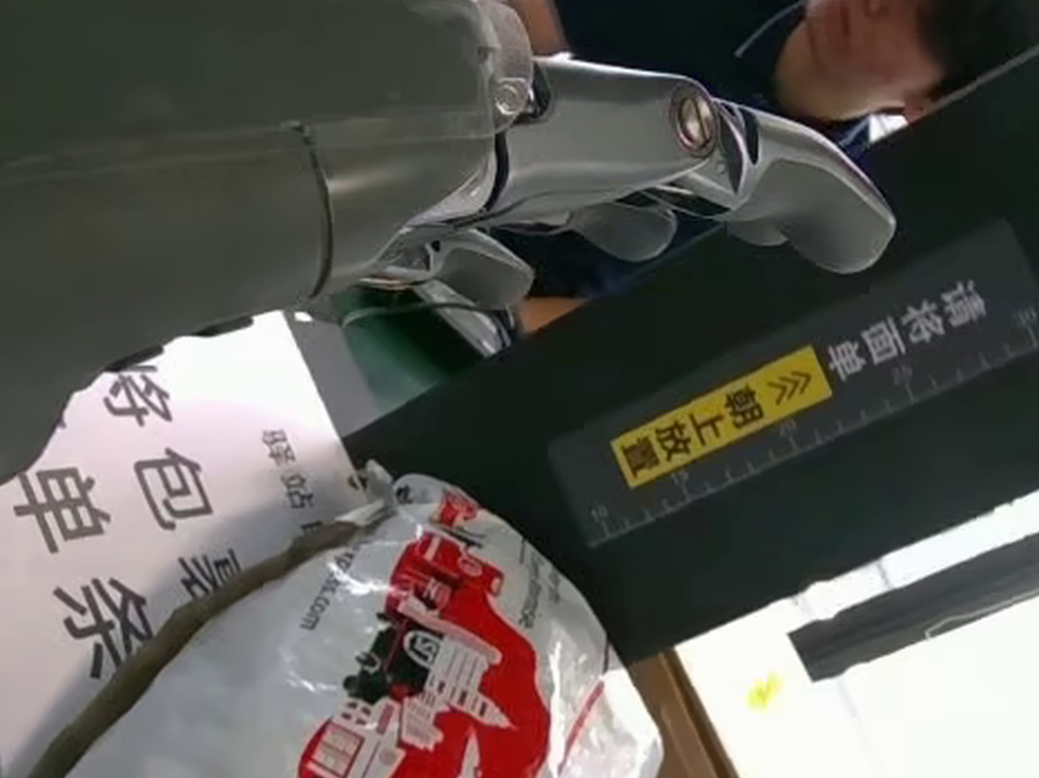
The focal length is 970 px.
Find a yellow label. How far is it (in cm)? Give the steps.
Pixel: (765, 395)
Edge pixels: (617, 465), (822, 370)
Apparent size = sqrt((822 - 617)^2 + (465 - 370)^2) = 226 px
Physical size: about 9.0 cm
Distance = focal length * physical size / apparent size = 970 * 9.0 / 226 = 38.6 cm
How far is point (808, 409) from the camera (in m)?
0.371
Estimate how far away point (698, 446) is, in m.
0.385
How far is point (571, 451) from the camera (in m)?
0.401
